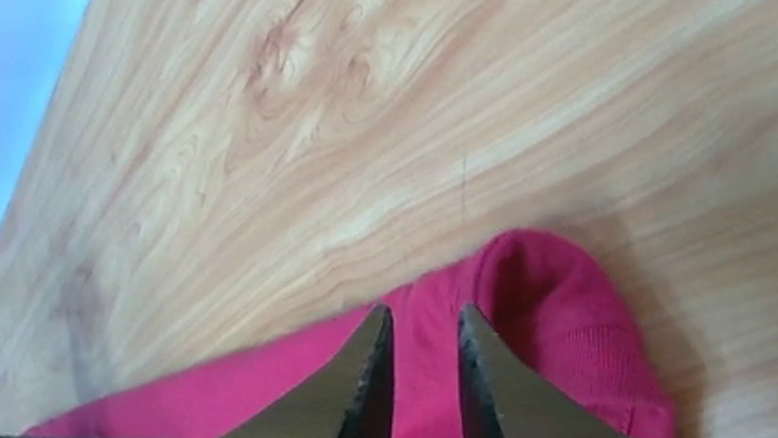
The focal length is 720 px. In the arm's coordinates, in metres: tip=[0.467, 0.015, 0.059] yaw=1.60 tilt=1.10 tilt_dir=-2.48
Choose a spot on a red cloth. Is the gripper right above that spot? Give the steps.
Red cloth: at (552, 302)
Going straight down, the gripper lands at: (532, 313)
Error right in the image: about 0.006 m
Error up in the image: about 0.004 m
Image right, in the arm's axes = (cos(yaw), sin(yaw)) = (cos(1.60), sin(1.60)) = (-0.029, 1.000)
Image up, in the arm's axes = (-sin(yaw), cos(yaw)) = (-1.000, -0.029)
Move = error right * image right + error up * image up = 0.006 * (-0.029, 1.000) + 0.004 * (-1.000, -0.029) = (-0.004, 0.006) m
Goal = tip + move = (0.467, 0.015) + (-0.004, 0.006) = (0.463, 0.021) m
Length of the move = sqrt((-0.004)^2 + 0.006^2) = 0.007 m
Lined up (within 0.02 m)? 0.007 < 0.02, so yes
